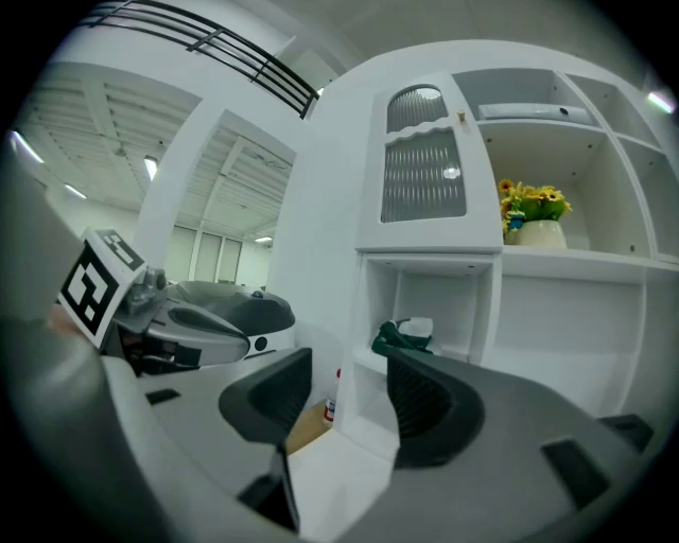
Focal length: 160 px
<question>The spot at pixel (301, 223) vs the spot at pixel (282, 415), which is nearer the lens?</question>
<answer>The spot at pixel (282, 415).</answer>
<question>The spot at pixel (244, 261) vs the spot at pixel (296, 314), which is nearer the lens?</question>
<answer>The spot at pixel (296, 314).</answer>
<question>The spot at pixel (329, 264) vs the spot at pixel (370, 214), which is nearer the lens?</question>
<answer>The spot at pixel (370, 214).</answer>
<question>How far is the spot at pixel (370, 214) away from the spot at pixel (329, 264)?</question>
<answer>Approximately 483 mm.</answer>
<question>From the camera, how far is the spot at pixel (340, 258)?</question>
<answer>Approximately 780 mm.</answer>
